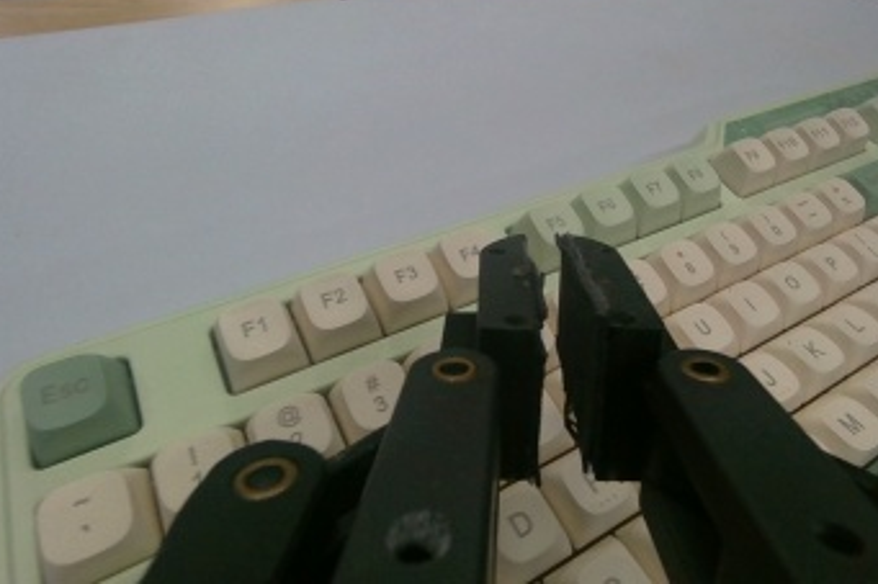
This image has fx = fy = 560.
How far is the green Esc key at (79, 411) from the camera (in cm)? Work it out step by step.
Physical size: about 1.8 cm
Edge pixels: (62, 362), (91, 447)
Apparent size = sqrt((91 - 62)^2 + (447 - 362)^2) = 90 px
Distance = focal length * physical size / apparent size = 560 * 1.8 / 90 = 11.2 cm
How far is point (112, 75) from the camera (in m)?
0.257
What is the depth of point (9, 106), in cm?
23.5
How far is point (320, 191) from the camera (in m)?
0.218
